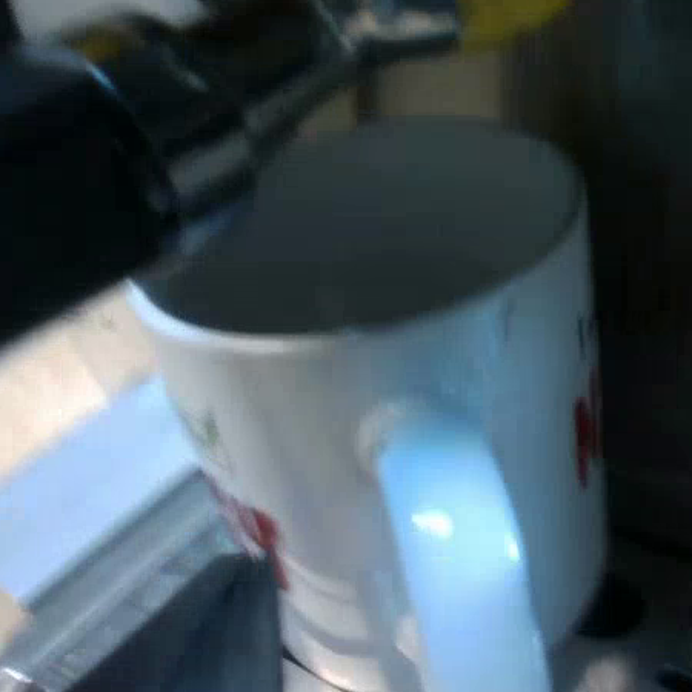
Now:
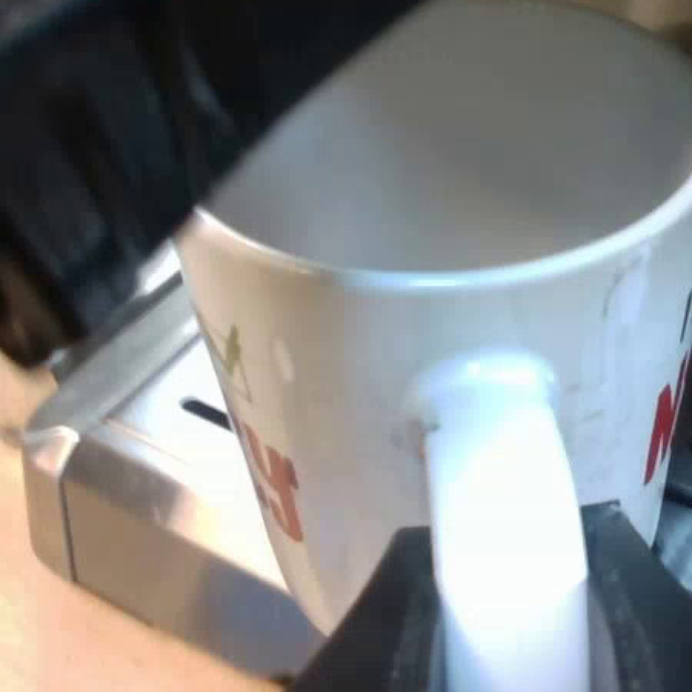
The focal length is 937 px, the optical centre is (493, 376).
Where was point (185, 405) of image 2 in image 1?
hidden
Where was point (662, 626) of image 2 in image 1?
on the gripper
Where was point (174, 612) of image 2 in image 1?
out of view
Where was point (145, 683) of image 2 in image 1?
out of view
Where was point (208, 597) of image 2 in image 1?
out of view
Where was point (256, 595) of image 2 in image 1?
out of view
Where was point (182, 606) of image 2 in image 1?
out of view
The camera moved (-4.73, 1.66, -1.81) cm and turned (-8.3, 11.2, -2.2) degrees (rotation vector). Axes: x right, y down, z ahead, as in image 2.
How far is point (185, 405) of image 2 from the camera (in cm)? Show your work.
In image 1: hidden, so can't triangulate
Estimated depth ≈ 22.4 cm
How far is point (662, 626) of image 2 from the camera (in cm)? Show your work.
In image 1: it moves with the camera, so can't triangulate
Estimated depth ≈ 7.6 cm
